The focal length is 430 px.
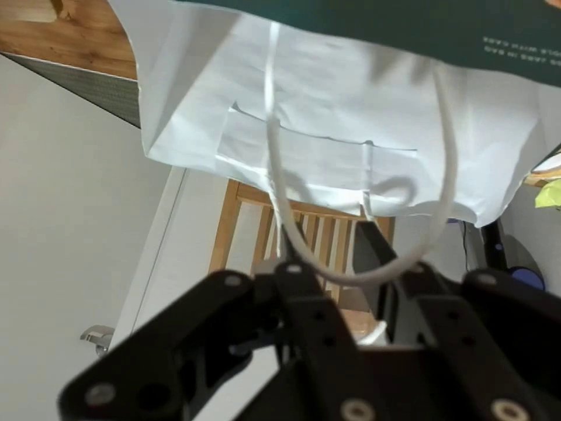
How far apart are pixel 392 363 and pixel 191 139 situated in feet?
0.682

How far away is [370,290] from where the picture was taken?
14.7 centimetres

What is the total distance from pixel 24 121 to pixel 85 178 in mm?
342

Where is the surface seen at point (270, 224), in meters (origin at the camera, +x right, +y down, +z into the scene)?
(-0.033, 0.042, 1.320)

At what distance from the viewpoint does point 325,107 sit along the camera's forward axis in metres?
0.302

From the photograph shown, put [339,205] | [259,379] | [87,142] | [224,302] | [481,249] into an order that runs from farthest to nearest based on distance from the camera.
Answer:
[87,142] > [481,249] > [259,379] > [339,205] > [224,302]

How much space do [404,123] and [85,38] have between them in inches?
63.57

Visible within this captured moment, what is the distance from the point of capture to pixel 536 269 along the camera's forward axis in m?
1.185

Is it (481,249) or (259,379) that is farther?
(481,249)

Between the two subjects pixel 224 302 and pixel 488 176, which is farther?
pixel 488 176

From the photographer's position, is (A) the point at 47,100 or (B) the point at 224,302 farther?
(A) the point at 47,100

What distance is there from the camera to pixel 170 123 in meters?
0.270

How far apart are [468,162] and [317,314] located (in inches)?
9.22

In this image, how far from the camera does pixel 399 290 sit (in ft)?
0.402

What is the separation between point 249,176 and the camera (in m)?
0.269

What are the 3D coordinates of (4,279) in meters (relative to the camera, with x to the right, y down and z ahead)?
(-0.949, 0.237, 1.422)

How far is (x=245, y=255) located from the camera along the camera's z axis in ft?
4.207

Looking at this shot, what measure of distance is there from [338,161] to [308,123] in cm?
3.6

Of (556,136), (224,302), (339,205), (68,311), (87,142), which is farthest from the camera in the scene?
(87,142)

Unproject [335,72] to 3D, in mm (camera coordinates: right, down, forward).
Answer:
(37, -95, 297)

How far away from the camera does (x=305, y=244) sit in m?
0.148

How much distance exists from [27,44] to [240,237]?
1196mm

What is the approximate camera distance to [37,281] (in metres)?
1.454
